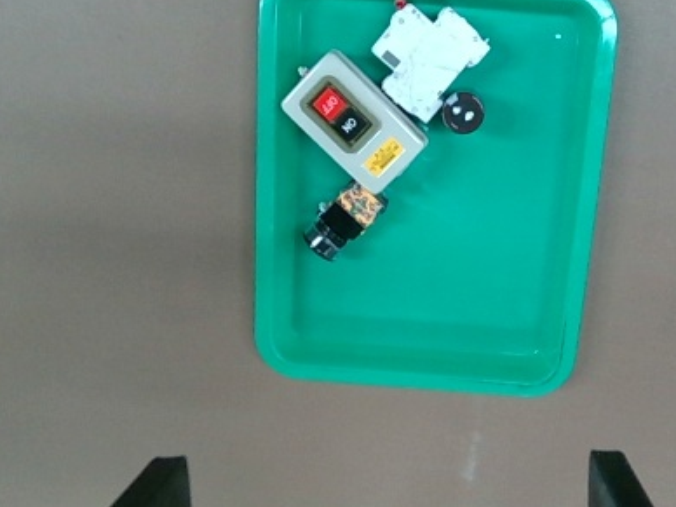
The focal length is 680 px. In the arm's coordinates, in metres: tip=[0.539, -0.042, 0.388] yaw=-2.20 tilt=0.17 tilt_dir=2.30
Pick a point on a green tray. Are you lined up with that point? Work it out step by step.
Green tray: pixel (459, 295)
Where the gripper would land: (440, 164)
Gap right in the image ≈ 0.014 m
Gap up in the image ≈ -0.112 m
Image right, in the arm's axes = (cos(yaw), sin(yaw)) = (cos(-2.20), sin(-2.20)) = (-0.589, -0.808)
Image up, in the arm's axes = (-sin(yaw), cos(yaw)) = (0.808, -0.589)
Move = gap right × image right + gap up × image up = 0.014 × (-0.589, -0.808) + (-0.112) × (0.808, -0.589) = (-0.099, 0.055) m
New position = tip + move = (0.539, -0.042) + (-0.099, 0.055) = (0.440, 0.013) m
Distance to move = √((-0.099)² + 0.055²) = 0.113 m
Lined up (within 0.02 m)? 0.113 ≥ 0.02, so no
